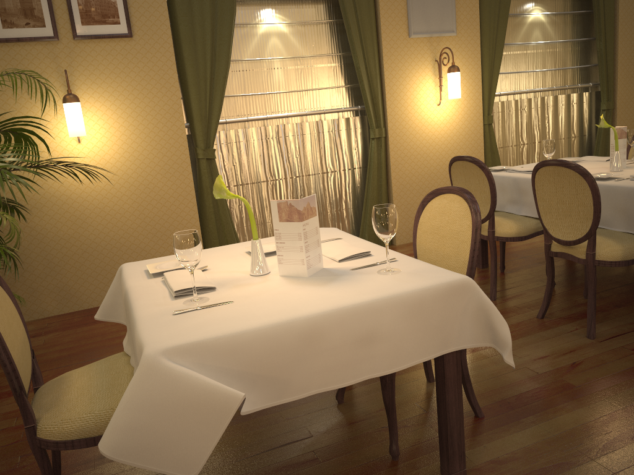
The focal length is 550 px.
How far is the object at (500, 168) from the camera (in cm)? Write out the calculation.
Edge pixels: (489, 169), (510, 167)
Actual span: about 15.9 cm
Span in the image = sqrt((510 - 489)^2 + (169 - 167)^2) = 21 px
Depth = focal length * actual span / span in the image = 550 * 15.9 / 21 = 416.4 cm
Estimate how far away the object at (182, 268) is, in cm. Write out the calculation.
Edge pixels: (164, 272), (207, 267)
Actual span: about 16.7 cm
Span in the image = sqrt((207 - 164)^2 + (272 - 267)^2) = 43 px
Depth = focal length * actual span / span in the image = 550 * 16.7 / 43 = 213.6 cm
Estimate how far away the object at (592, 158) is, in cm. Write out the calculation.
Edge pixels: (579, 158), (609, 159)
Actual span: about 22.6 cm
Span in the image = sqrt((609 - 579)^2 + (159 - 158)^2) = 30 px
Depth = focal length * actual span / span in the image = 550 * 22.6 / 30 = 414.3 cm
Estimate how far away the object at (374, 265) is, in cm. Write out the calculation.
Edge pixels: (351, 269), (396, 259)
Actual span: about 16.6 cm
Span in the image = sqrt((396 - 351)^2 + (269 - 259)^2) = 46 px
Depth = focal length * actual span / span in the image = 550 * 16.6 / 46 = 198.5 cm
